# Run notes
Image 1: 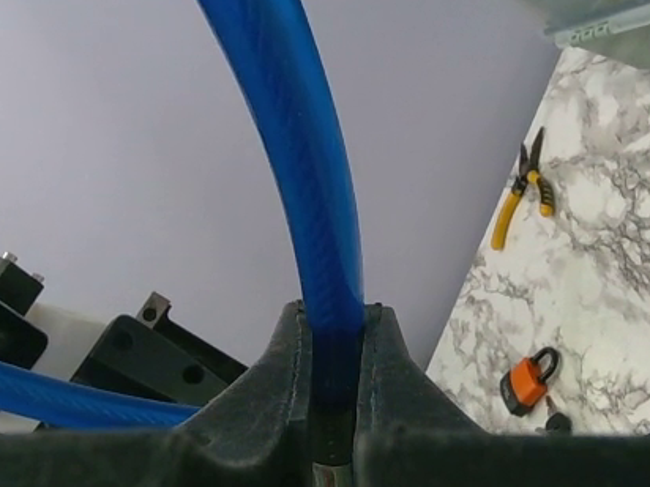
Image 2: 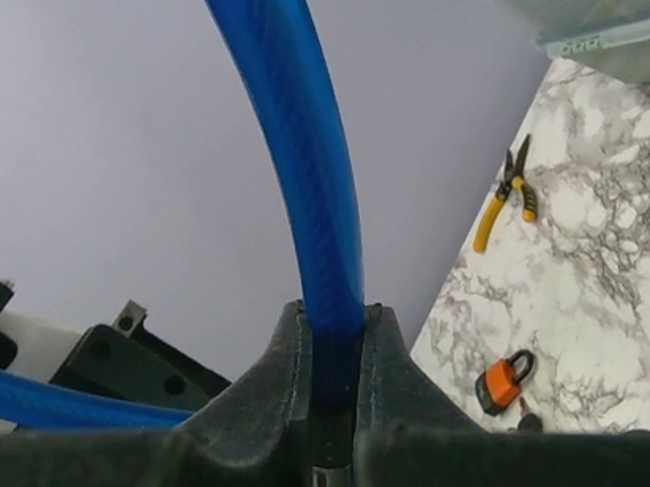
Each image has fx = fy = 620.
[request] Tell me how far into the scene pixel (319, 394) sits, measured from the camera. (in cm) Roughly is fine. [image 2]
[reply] 12cm
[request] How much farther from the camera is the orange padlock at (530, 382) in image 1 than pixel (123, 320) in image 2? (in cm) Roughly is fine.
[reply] 30cm
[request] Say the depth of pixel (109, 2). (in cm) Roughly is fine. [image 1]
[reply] 75cm
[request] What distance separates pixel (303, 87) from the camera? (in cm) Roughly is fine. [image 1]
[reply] 9cm
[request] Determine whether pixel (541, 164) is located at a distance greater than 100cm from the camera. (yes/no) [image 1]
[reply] No
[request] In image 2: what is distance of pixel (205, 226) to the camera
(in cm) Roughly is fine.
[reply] 84cm
